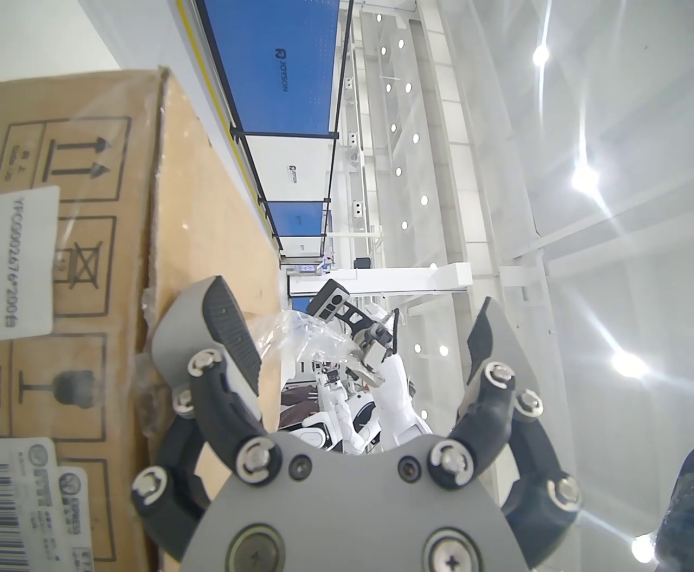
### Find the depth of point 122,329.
0.09 m

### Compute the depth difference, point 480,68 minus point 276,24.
2.52 m

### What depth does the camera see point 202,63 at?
1.86 m

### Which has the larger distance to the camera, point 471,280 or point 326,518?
point 471,280

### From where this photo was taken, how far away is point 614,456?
2.53 m

